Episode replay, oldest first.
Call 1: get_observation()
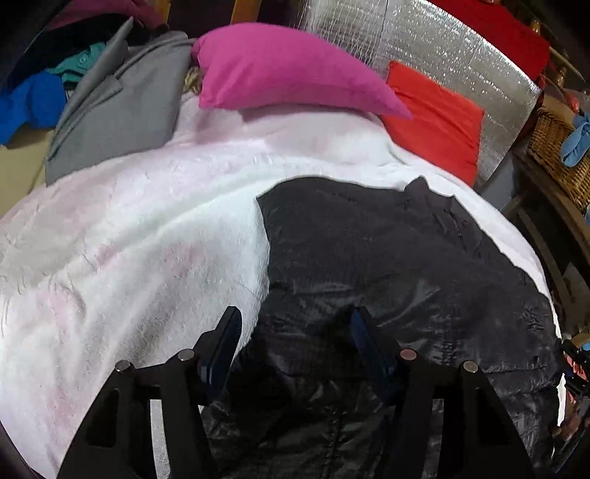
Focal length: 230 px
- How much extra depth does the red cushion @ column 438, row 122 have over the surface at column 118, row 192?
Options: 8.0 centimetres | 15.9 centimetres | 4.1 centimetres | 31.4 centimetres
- 31.4 centimetres
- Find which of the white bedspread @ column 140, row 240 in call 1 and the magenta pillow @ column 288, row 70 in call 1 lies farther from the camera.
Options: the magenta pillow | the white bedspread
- the magenta pillow
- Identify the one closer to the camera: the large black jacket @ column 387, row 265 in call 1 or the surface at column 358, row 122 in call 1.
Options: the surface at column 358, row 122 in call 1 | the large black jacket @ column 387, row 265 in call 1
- the large black jacket @ column 387, row 265 in call 1
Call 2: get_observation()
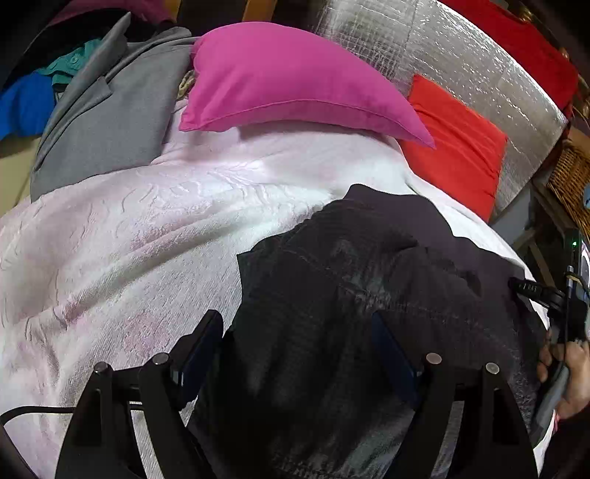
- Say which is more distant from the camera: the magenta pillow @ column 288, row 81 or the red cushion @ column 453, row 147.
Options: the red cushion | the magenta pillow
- the red cushion
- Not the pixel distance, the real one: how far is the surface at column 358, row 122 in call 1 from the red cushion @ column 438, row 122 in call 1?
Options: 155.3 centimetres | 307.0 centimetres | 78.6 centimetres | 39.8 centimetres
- 39.8 centimetres
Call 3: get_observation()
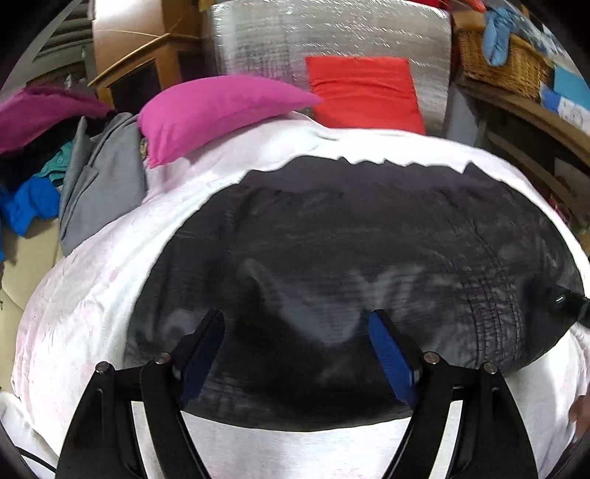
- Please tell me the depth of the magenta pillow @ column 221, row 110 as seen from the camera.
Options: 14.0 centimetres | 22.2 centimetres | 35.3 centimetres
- 35.3 centimetres
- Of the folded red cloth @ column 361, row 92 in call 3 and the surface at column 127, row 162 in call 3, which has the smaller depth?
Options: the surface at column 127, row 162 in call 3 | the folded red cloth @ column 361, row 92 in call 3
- the surface at column 127, row 162 in call 3
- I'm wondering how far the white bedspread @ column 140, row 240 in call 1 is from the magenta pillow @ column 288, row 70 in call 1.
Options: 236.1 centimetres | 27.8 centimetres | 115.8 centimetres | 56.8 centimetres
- 27.8 centimetres
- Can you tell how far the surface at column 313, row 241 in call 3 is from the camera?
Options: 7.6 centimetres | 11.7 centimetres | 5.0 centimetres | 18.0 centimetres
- 18.0 centimetres
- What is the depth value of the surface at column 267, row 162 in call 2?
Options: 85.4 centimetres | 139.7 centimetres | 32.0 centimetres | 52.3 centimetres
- 32.0 centimetres
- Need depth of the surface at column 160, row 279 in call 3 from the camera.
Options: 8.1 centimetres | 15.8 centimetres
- 15.8 centimetres
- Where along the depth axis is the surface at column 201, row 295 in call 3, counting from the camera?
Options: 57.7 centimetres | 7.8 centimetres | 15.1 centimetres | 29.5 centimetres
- 15.1 centimetres
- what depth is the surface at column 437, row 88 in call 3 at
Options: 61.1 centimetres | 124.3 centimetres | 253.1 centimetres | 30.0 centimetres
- 61.1 centimetres
